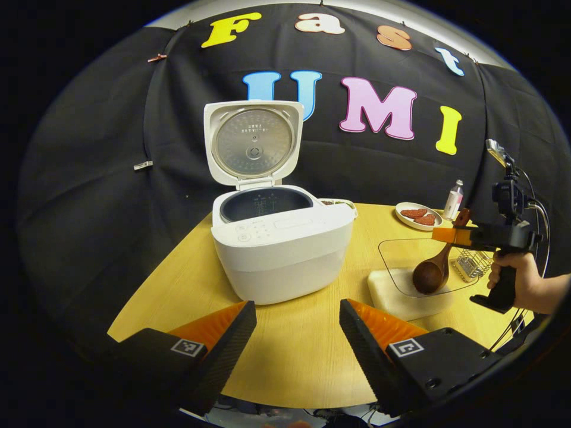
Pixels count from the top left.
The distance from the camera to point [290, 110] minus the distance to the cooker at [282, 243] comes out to 15.6 cm.
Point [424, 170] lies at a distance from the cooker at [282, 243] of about 82.7 cm.
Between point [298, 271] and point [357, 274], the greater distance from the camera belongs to point [357, 274].
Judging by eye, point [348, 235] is 28.2 cm from the camera.
